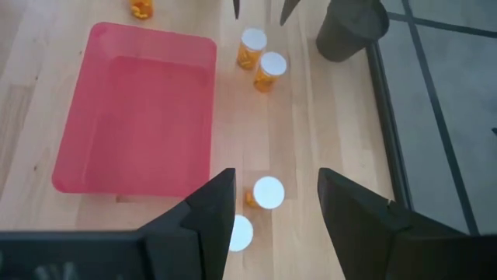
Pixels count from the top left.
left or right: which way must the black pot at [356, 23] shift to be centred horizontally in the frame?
Left.
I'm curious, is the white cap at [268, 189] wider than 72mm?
No.
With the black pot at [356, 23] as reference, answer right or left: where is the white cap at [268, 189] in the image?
Left.
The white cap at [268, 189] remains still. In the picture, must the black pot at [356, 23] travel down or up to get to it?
Down.
